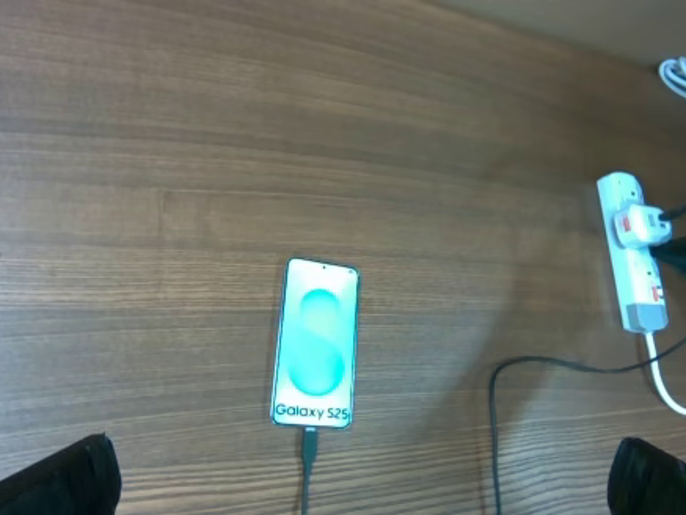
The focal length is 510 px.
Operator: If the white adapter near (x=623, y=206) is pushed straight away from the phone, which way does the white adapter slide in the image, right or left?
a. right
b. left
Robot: a.
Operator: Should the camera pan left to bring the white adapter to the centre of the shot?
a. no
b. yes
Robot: a.
